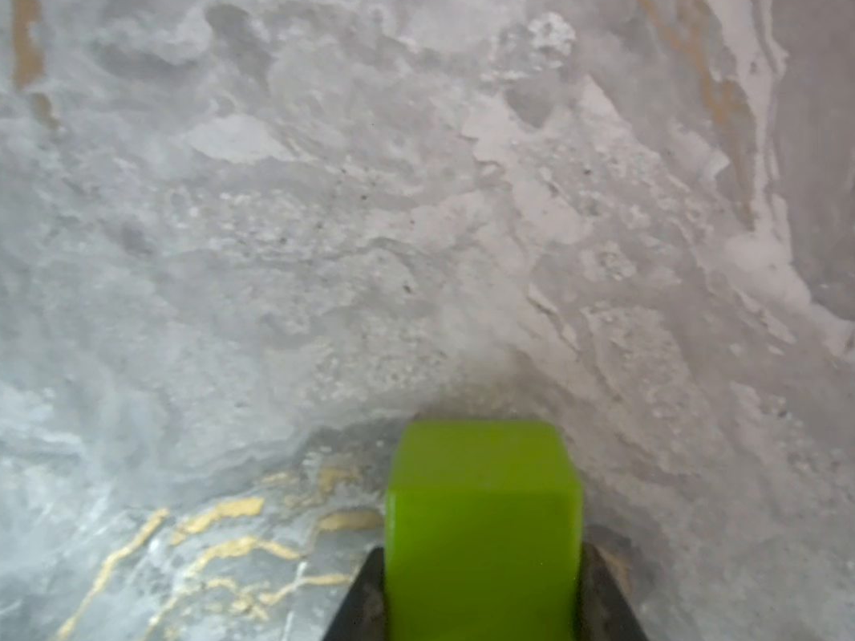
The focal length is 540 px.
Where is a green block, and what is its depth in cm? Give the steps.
Pixel: (481, 549)
Endpoints: (385, 590), (576, 591)
Size in pixels = sqrt((576 - 385)^2 + (591 - 590)^2) = 191 px
Physical size ≈ 2.7 cm
Depth = focal length * physical size / size in pixels = 540 * 2.7 / 191 = 7.6 cm
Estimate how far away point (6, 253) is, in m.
0.099
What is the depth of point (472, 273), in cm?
10.8
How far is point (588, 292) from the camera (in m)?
0.111
